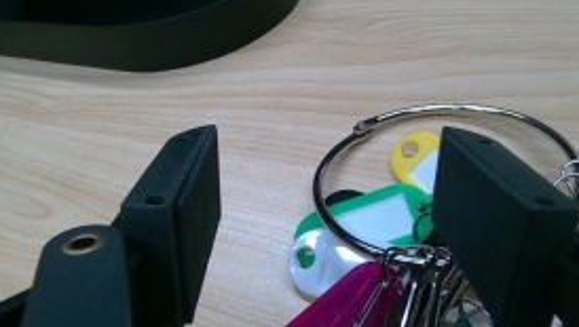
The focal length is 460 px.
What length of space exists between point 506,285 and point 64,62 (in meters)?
0.275

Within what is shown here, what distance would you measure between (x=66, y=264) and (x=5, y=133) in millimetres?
214

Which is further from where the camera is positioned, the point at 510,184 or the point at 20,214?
the point at 20,214

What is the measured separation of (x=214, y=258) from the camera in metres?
0.165

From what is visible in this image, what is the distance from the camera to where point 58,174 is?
210 millimetres

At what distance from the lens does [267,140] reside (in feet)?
0.656

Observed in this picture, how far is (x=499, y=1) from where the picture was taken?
0.239 metres

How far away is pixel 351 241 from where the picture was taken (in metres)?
0.139

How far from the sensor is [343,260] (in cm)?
14.5

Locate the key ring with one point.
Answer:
[434, 155]

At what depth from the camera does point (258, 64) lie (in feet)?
0.784

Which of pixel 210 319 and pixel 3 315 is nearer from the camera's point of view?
pixel 3 315

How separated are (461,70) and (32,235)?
198 millimetres

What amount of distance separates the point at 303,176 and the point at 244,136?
0.038 meters

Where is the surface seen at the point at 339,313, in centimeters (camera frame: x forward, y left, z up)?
(12.6, -1.3, -4.1)

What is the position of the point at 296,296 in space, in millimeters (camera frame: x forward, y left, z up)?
(149, -2, -43)

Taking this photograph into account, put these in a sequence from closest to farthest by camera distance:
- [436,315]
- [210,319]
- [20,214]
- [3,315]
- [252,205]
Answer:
[3,315] < [436,315] < [210,319] < [252,205] < [20,214]

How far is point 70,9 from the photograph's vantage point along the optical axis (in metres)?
0.331
